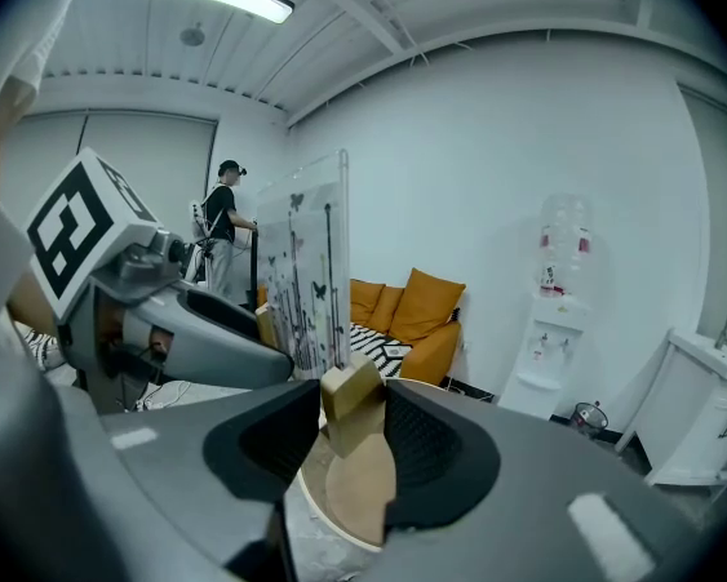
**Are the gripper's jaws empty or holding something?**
Holding something

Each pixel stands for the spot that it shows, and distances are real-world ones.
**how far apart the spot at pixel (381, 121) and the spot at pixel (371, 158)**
roughly 1.1 feet

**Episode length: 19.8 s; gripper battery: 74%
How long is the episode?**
19.8 s

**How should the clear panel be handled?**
Gently, keeping it upright

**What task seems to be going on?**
A gripper is handling a clear decorated panel by its tan block-like base.

